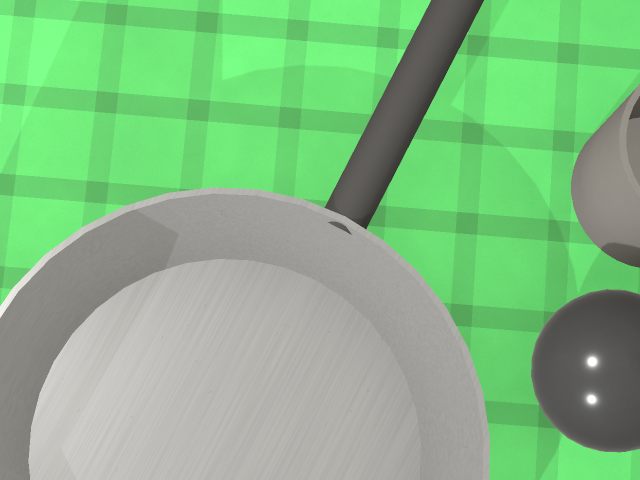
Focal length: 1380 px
Depth reading at the ball @ (x=592, y=370) in m?
=> 0.600 m.
the camera and the surface at (x=579, y=200) less than 0.3 m apart? Answer yes or no.
=> No.
Where along the depth axis is the surface at (x=215, y=466), counting from the camera in m?
=> 0.653 m.
Say the depth of the surface at (x=288, y=259). (in m)
=> 0.665 m.
how far is it the ball @ (x=592, y=370) to the surface at (x=75, y=438)
(in m)
=> 0.243 m.
